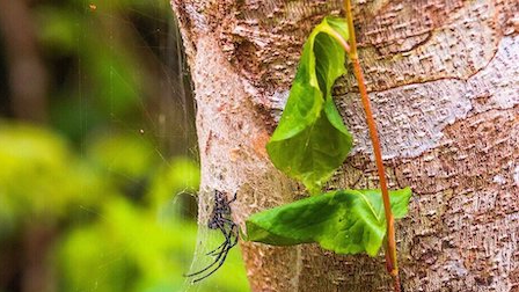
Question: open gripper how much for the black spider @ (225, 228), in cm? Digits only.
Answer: 1.5

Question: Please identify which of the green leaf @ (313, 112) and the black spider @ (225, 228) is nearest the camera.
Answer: green leaf

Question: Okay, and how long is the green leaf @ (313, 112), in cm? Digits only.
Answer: 6.2

